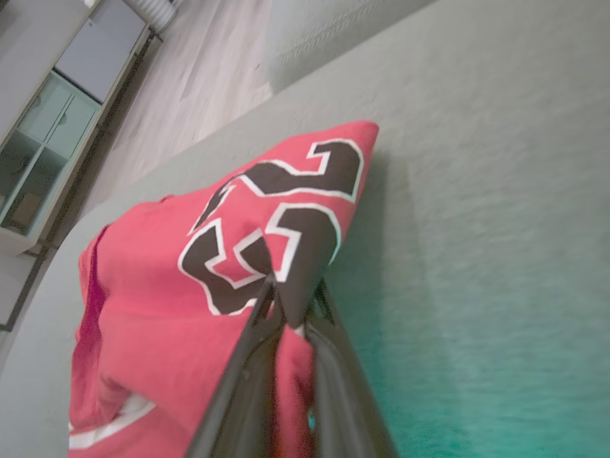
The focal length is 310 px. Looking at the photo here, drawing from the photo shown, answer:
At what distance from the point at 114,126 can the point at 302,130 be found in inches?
99.53

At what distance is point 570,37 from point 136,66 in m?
3.23

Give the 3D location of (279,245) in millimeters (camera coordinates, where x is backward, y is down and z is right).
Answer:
(-94, 5, -8)

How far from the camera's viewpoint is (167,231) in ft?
0.54

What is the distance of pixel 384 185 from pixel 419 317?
0.208ft

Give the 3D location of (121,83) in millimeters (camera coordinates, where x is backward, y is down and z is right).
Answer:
(-2142, -1001, -1261)

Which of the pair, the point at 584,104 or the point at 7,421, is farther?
the point at 7,421

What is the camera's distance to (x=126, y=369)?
12.4 cm

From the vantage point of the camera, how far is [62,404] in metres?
0.23

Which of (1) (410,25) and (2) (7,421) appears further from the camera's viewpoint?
(2) (7,421)

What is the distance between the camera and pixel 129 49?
2.25 metres

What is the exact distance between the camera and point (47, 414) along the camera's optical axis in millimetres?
244

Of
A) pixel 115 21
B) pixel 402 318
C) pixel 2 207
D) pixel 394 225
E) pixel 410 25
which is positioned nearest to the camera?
pixel 402 318

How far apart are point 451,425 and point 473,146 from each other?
0.343 feet

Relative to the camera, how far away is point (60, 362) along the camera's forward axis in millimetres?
268

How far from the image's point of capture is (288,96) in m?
0.27

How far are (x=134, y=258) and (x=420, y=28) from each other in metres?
0.22

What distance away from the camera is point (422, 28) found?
204 mm

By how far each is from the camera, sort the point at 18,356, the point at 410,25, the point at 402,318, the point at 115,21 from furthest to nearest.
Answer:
the point at 115,21
the point at 18,356
the point at 410,25
the point at 402,318

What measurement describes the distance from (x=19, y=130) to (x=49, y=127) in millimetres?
154

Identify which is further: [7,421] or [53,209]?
[53,209]

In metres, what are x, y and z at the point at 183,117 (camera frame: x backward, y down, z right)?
(-1.470, -0.515, -0.564)

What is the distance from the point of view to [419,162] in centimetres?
14.3
